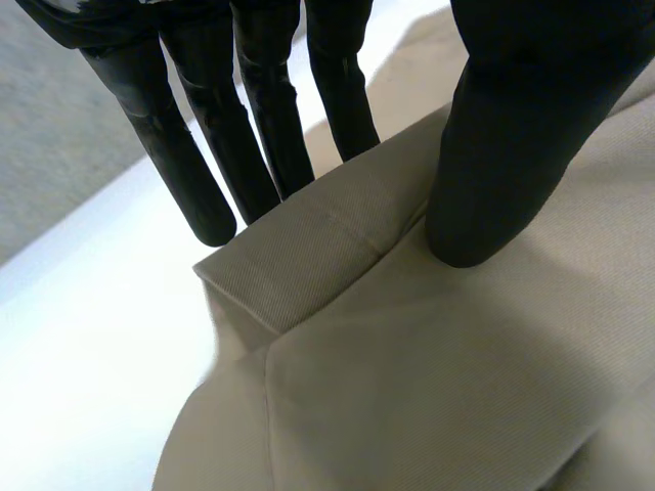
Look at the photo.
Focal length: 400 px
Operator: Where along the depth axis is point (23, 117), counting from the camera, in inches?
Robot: 21.8
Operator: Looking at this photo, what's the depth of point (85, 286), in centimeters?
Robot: 45.1
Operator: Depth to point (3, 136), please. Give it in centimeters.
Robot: 55.0
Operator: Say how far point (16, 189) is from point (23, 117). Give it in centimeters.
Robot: 10.6
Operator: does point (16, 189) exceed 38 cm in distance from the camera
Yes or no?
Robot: Yes
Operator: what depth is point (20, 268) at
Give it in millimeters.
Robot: 564
